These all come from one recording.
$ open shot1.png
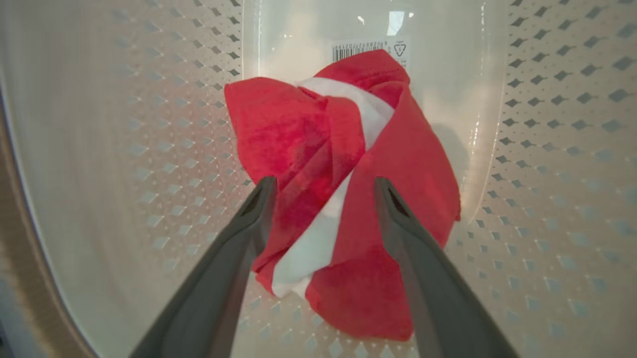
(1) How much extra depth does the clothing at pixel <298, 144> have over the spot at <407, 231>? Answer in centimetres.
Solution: 5.1 cm
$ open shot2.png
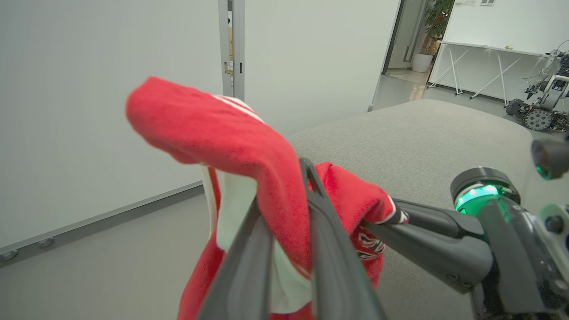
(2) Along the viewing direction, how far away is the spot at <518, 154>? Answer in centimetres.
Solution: 60.2 cm
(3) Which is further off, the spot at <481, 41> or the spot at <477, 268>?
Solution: The spot at <481, 41>
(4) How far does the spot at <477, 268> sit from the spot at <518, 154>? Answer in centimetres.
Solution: 77.9 cm
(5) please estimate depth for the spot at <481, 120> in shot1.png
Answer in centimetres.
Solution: 18.7 cm
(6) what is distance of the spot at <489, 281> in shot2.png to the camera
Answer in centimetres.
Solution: 10.3 cm
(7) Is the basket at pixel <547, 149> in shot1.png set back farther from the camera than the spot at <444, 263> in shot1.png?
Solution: Yes
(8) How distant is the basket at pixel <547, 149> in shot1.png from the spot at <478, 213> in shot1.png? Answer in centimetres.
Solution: 6.4 cm
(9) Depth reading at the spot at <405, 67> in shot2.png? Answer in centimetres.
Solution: 438.6 cm
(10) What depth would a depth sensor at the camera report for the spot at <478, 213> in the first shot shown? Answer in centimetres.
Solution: 18.5 cm
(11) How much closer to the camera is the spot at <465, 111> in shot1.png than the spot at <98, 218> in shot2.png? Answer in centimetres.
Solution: 45.2 cm
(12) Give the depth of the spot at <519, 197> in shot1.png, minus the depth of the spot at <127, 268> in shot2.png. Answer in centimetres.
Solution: -42.2 cm
